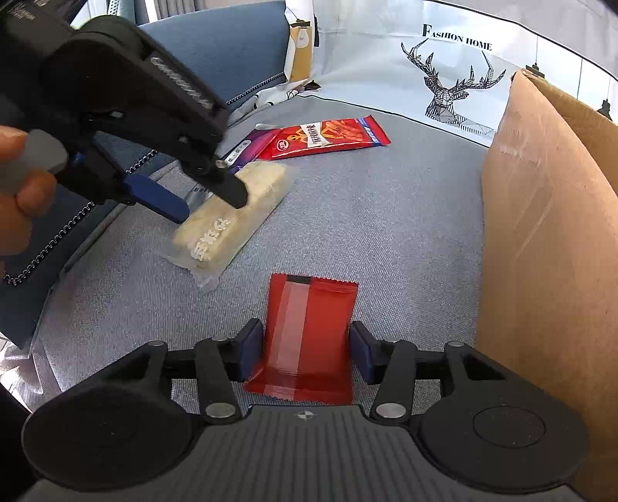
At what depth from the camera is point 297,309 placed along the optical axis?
0.15m

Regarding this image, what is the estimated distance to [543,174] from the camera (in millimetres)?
114

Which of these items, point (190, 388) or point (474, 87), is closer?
point (190, 388)

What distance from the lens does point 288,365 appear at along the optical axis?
129 millimetres

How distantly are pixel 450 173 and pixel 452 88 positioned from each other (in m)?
0.24

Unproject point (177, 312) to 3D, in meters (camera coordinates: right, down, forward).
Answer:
(-0.086, 0.035, 0.175)

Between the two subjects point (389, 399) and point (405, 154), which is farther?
point (405, 154)

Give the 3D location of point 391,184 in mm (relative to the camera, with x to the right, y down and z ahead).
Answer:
(79, -71, 256)

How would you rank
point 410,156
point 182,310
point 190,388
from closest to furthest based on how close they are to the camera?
point 190,388 → point 182,310 → point 410,156

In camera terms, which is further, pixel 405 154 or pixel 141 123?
pixel 405 154

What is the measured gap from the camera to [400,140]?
307 millimetres

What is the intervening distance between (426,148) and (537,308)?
0.25m

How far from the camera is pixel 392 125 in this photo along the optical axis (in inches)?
13.00

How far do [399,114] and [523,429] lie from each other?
0.40 m

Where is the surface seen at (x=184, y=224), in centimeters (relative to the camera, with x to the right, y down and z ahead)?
(-8.5, -2.5, 18.6)

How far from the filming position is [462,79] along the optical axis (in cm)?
36.1

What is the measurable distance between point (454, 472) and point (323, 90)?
19.81 inches

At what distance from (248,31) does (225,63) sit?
7.5 centimetres

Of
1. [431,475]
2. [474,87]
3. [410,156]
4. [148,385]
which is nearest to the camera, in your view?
[431,475]

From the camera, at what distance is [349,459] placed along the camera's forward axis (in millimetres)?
44

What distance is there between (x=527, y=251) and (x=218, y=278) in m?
0.19

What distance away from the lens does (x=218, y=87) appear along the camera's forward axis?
29.6cm

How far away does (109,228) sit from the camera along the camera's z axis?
0.22 meters
